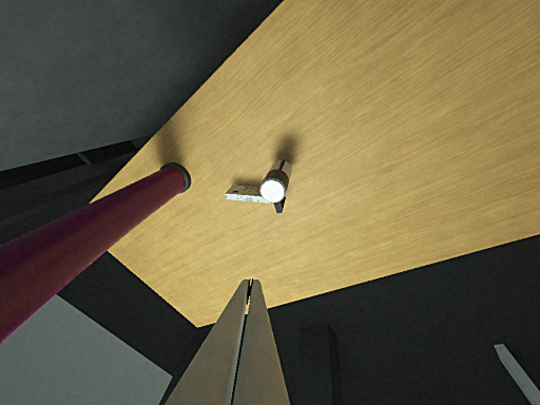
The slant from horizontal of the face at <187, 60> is 90 deg.
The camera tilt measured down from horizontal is 60 deg.
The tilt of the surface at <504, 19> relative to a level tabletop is 0 deg.
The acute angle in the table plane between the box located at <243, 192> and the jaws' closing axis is 0 deg.
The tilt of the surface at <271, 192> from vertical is 90 deg.
